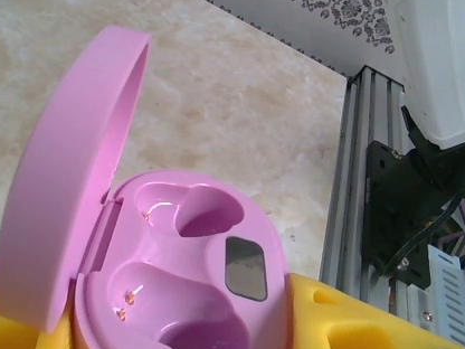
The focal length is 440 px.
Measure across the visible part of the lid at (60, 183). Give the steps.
True size ≈ 5.1 cm
Opposite edges: (12, 319), (118, 26)
Apparent size = √((118 − 12)² + (319 − 26)²) = 312 px
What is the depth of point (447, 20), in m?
0.282
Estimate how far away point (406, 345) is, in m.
0.064
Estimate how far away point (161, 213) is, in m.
0.100
